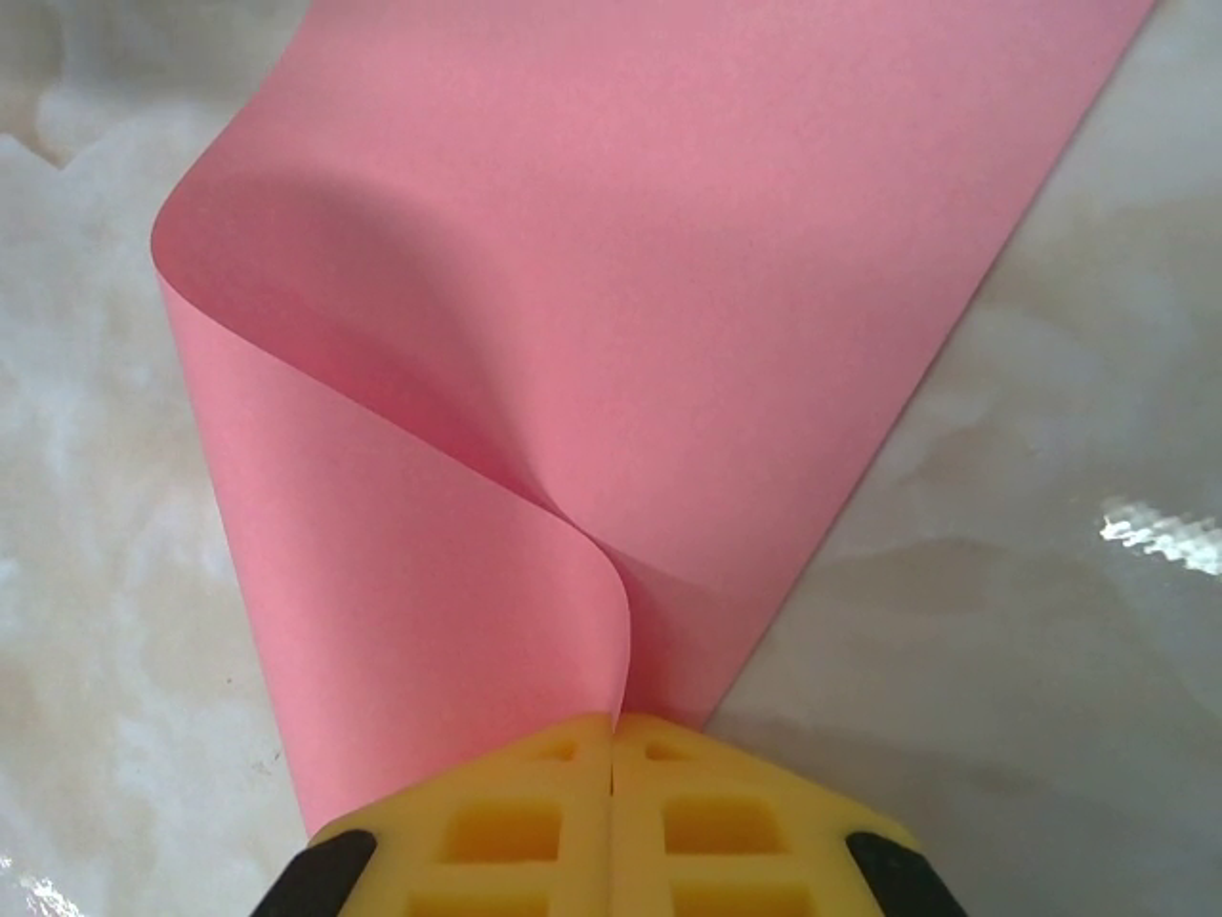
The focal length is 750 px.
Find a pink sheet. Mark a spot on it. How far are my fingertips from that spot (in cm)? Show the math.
Where the fingertips would meet: pixel (616, 750), depth ~ 9.3 cm
Pink sheet: pixel (562, 297), depth ~ 8.9 cm
Forward = object depth - fingertip depth = 8.9 - 9.3 = -0.4 cm
Right of the fingertips ~ -0.6 cm
Down from the fingertips ~ -5.5 cm
Straight-line distance = sqrt(forward**2 + right**2 + down**2) = sqrt((-0.4)**2 + (-0.6)**2 + (-5.5)**2) = 5.5 cm
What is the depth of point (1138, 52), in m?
0.07
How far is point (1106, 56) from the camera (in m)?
0.07
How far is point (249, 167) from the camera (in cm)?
10.4
